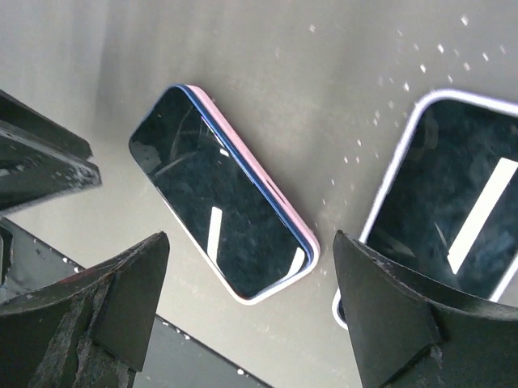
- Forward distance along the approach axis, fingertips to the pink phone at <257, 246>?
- 0.028m more.
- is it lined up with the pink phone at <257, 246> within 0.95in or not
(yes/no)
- no
